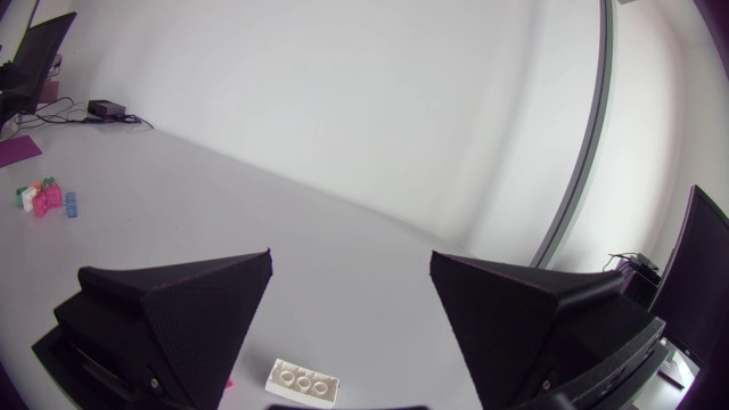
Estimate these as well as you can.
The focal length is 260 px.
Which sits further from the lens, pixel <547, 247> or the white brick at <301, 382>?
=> Pixel <547, 247>.
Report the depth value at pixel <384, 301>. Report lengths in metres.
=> 0.383m.
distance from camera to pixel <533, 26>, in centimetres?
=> 60.8cm.
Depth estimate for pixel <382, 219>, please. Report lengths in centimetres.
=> 74.9cm.
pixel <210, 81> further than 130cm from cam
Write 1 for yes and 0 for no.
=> 0
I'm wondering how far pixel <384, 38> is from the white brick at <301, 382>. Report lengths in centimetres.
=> 82.2cm.
